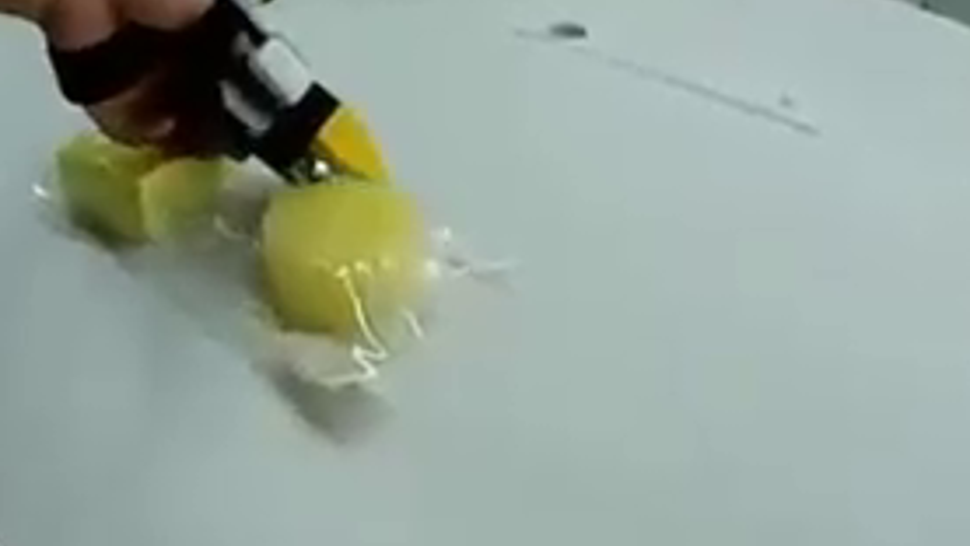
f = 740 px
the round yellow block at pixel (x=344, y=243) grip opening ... 8 centimetres
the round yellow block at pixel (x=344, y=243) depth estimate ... 32 centimetres
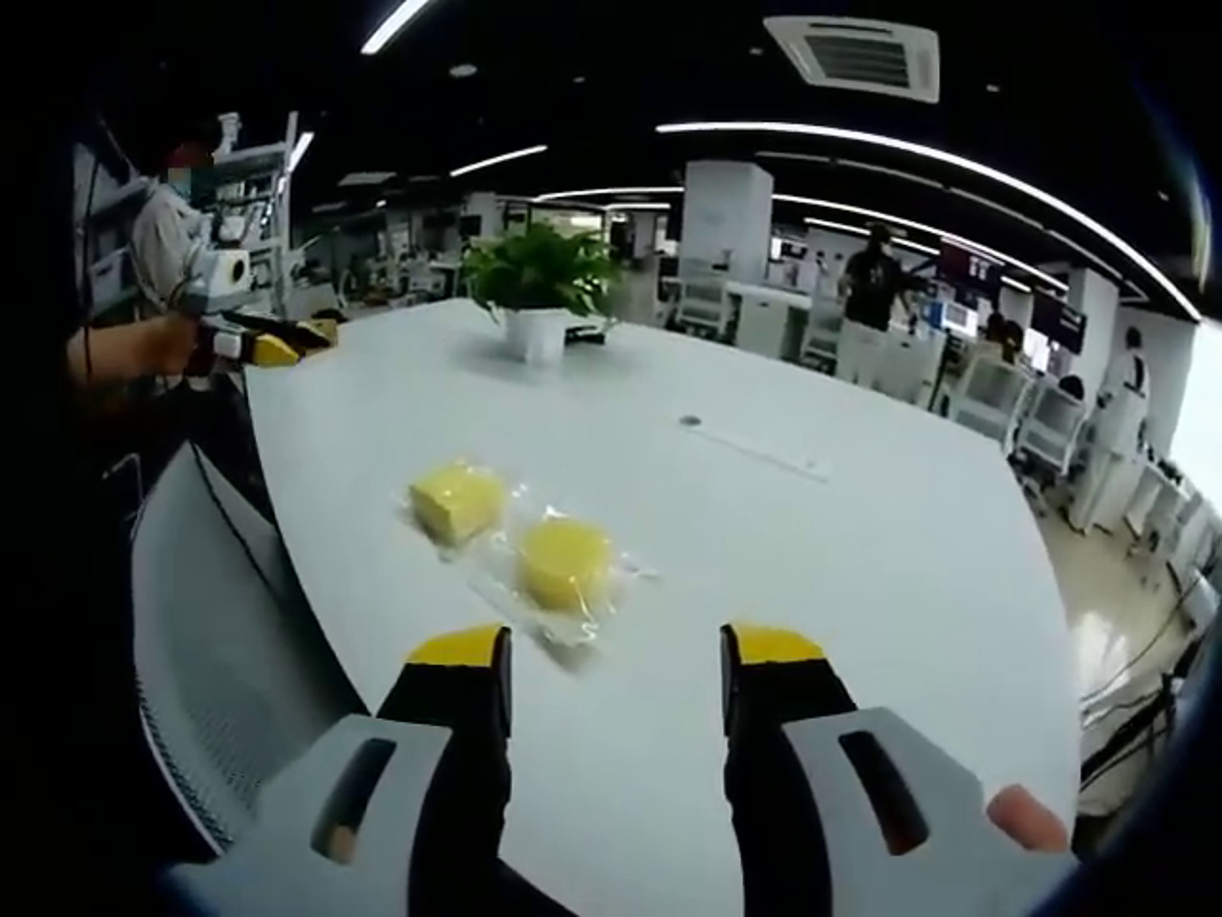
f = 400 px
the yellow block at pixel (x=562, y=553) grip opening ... 7 centimetres
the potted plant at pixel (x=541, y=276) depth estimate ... 78 centimetres
